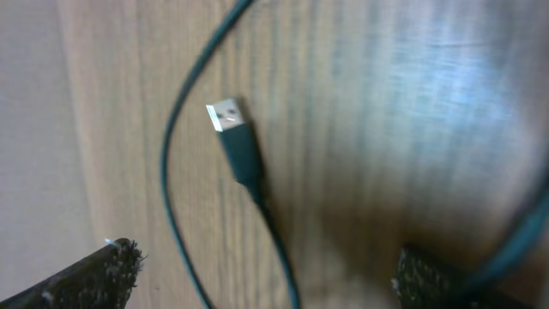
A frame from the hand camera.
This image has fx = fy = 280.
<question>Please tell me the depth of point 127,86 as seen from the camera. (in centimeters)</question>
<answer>20.5 cm</answer>
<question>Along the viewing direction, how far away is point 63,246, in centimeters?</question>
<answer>34.0 cm</answer>
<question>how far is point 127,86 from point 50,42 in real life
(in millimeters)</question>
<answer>162 mm</answer>
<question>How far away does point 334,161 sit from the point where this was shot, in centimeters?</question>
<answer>10.7 cm</answer>
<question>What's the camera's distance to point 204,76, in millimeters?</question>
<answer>146 mm</answer>
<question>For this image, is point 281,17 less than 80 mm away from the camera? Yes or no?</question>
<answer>No</answer>
